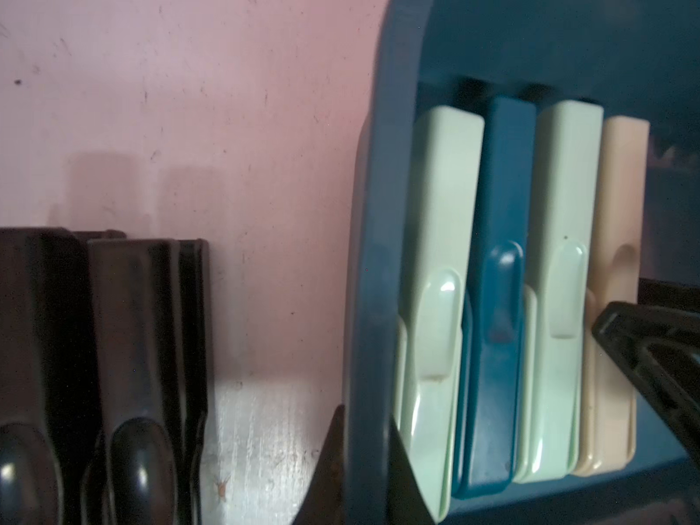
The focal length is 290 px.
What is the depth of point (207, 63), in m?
0.113
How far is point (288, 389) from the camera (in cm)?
12.5
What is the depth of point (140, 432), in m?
0.080
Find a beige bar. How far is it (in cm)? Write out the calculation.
Pixel: (608, 398)
Opposite edges: (603, 472), (629, 117)
Apparent size = sqrt((629 - 603)^2 + (472 - 117)^2) = 356 px
Physical size ≈ 13.9 cm
Depth = focal length * physical size / apparent size = 290 * 13.9 / 356 = 11.3 cm
